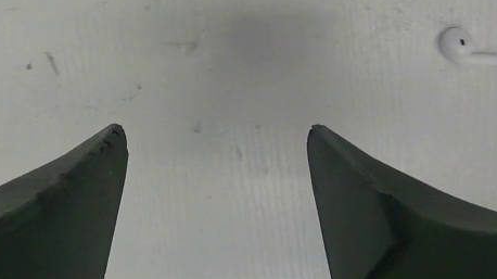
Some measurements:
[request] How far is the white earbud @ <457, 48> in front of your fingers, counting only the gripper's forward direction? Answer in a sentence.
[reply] I'd say 3.0 inches.
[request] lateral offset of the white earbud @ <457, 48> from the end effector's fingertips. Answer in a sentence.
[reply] My estimate is 5.0 inches right.
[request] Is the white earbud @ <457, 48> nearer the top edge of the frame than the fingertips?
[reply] Yes.
